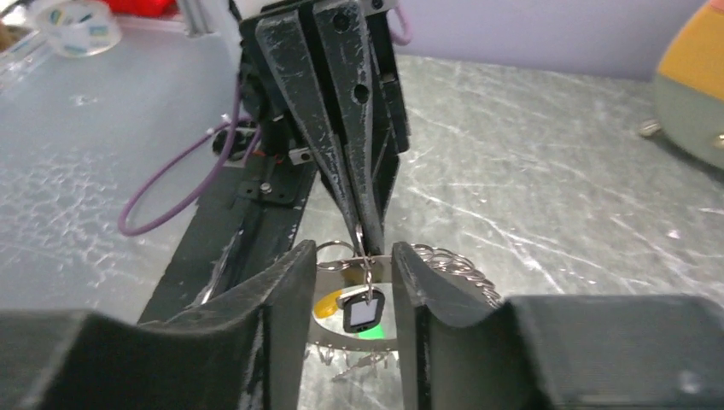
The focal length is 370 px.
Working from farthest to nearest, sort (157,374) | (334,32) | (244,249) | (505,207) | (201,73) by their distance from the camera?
(201,73) > (505,207) > (244,249) > (334,32) > (157,374)

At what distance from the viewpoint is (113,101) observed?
548 mm

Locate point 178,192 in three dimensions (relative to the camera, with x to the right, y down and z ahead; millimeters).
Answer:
(-230, -13, 444)

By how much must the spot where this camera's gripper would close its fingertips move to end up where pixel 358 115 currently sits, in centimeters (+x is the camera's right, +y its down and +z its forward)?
(0.1, -6.1, 2.9)

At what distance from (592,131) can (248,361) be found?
0.60 metres

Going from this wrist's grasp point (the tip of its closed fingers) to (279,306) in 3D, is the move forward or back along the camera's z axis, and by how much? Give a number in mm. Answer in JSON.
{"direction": "back", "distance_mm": 60}

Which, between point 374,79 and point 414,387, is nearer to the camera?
point 414,387

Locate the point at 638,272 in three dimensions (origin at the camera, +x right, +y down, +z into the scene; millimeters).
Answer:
(293, 76, 398)

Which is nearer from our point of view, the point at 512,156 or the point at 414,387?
the point at 414,387

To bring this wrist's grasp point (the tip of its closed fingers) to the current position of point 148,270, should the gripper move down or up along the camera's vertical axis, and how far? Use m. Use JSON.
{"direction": "down", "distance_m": 0.050}

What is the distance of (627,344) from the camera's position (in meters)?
0.03

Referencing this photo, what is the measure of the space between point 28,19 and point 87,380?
880 millimetres

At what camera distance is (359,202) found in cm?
18.1

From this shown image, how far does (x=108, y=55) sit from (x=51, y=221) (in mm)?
354

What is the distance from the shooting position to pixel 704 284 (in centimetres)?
39.1

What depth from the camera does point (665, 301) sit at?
34mm

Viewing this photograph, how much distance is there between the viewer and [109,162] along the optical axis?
47.1 cm

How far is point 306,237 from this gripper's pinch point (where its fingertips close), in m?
0.27

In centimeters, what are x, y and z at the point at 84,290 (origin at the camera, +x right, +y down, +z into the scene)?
(-28.2, 8.7, 36.4)

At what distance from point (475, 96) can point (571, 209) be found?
23.5cm

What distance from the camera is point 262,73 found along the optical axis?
194mm

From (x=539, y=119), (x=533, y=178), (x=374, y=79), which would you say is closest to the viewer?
(x=374, y=79)

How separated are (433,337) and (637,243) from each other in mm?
468

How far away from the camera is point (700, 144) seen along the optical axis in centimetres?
47.3

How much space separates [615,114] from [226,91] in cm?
59.9

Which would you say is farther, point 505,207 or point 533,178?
point 533,178

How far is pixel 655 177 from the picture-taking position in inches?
19.13
